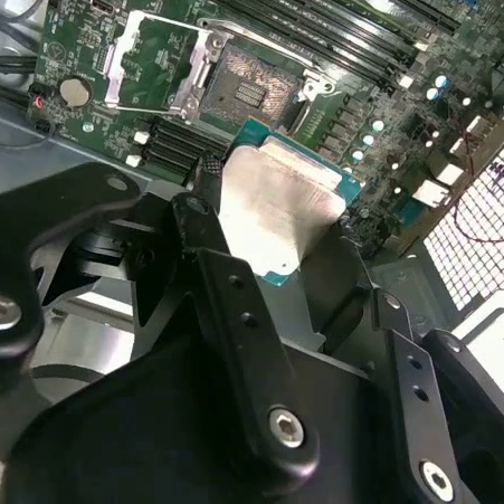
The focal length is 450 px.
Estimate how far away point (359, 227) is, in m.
0.377
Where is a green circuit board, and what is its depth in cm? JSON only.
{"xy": [398, 48], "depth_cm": 29.0}
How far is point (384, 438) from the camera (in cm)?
7.4
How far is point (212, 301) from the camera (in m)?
0.079
